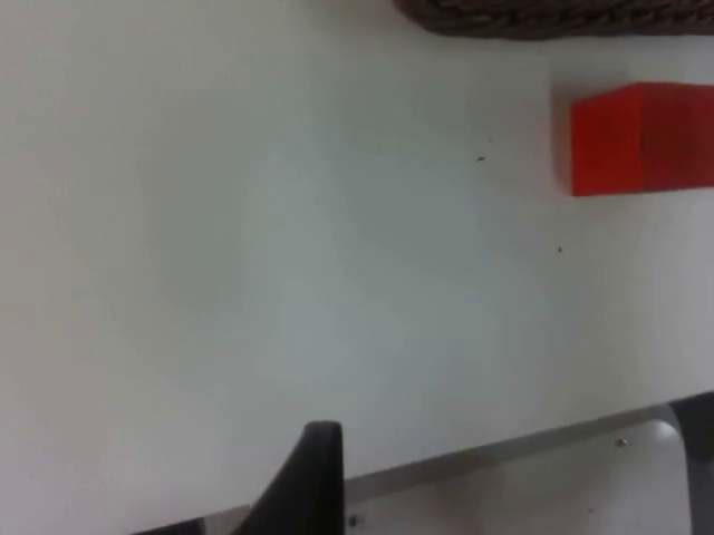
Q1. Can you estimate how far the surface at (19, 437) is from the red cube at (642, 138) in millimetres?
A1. My estimate is 298 millimetres.

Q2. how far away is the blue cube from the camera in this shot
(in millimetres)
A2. This photo doesn't show any blue cube.

